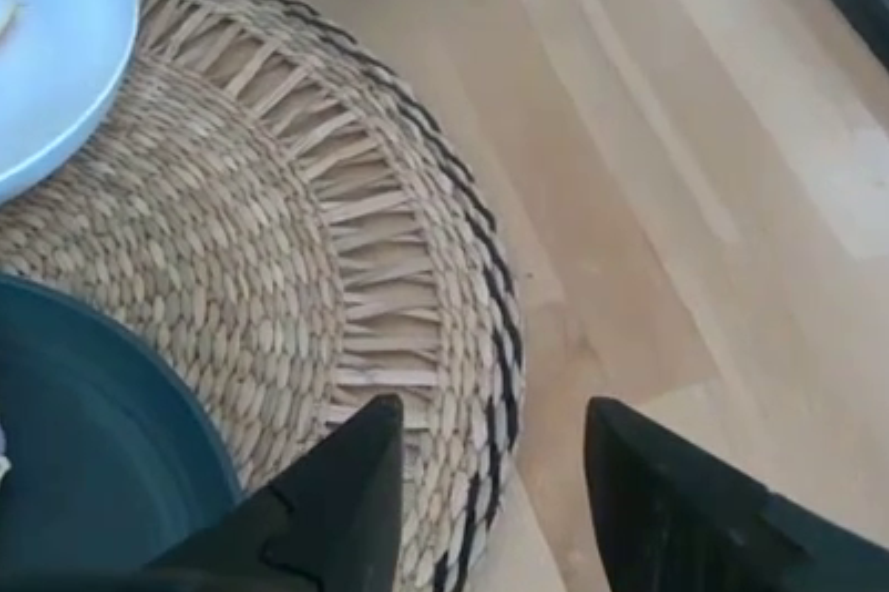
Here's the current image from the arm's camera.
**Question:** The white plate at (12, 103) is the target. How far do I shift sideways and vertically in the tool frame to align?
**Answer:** 16.7 cm left / 3.8 cm up.

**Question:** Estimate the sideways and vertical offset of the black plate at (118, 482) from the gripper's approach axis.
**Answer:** 10.3 cm left / 6.1 cm down.

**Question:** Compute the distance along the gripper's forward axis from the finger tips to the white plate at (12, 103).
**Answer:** 17.9 cm.

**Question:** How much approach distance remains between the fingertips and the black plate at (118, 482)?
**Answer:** 8.3 cm.

